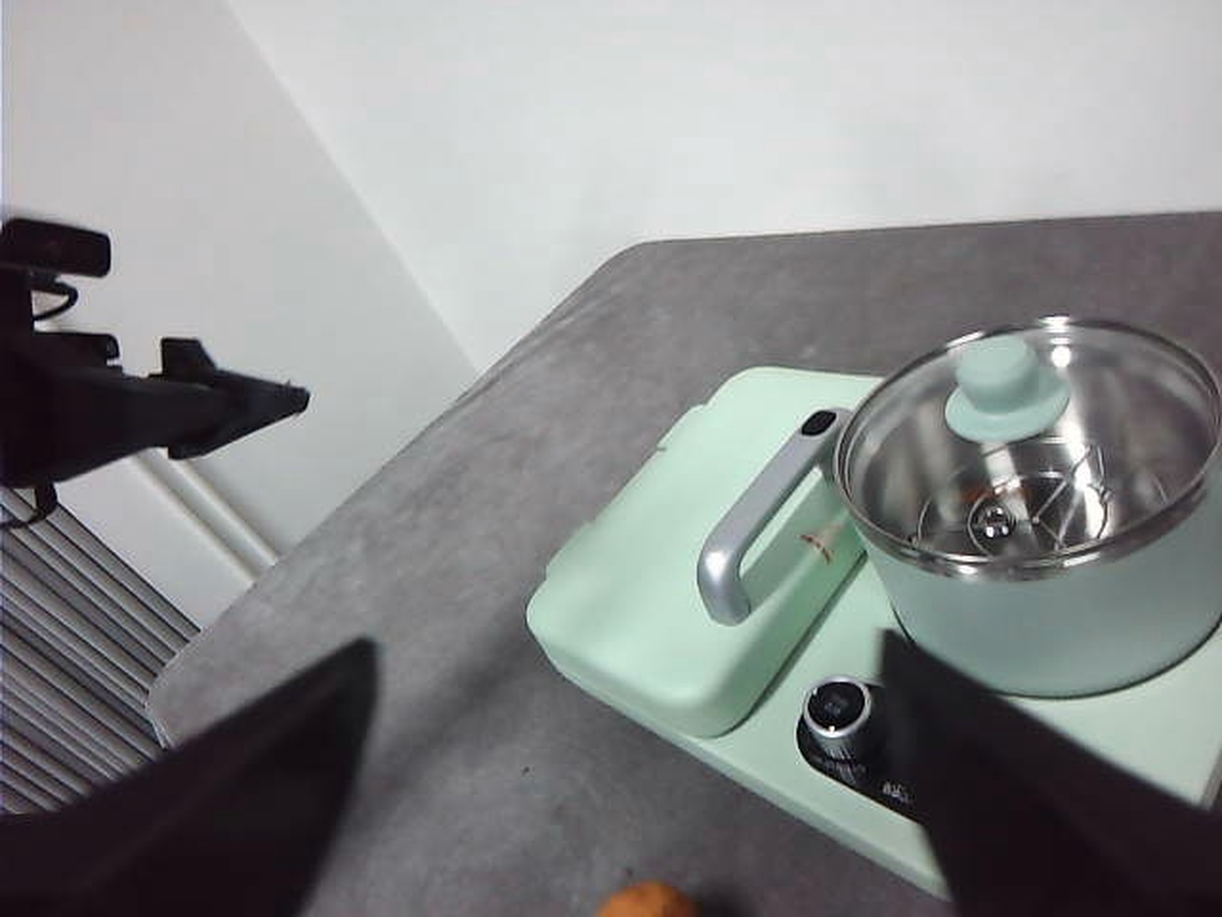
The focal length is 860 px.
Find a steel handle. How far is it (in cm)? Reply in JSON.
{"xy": [718, 577], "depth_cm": 43.1}
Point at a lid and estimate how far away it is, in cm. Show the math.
Location: (1024, 453)
Opposite edges: (1006, 329), (1057, 568)
Apparent span = √((1057 - 1006)² + (568 - 329)²) = 244 px
Real span ≈ 10.3 cm
Depth = focal length × real span / apparent span = 860 × 10.3 / 244 = 36.3 cm
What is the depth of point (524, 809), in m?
0.529
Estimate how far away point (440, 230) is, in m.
1.475
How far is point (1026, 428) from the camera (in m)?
0.350
